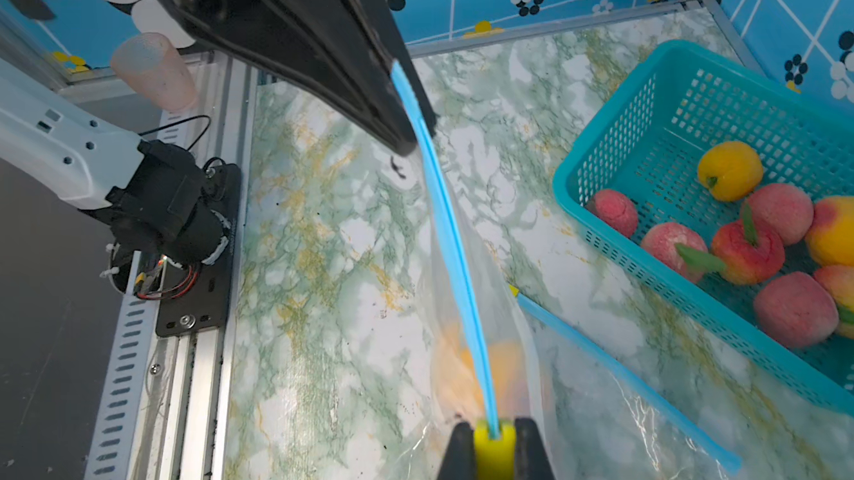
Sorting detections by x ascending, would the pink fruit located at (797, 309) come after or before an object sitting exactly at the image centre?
after
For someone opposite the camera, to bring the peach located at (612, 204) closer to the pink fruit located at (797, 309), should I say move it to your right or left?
left
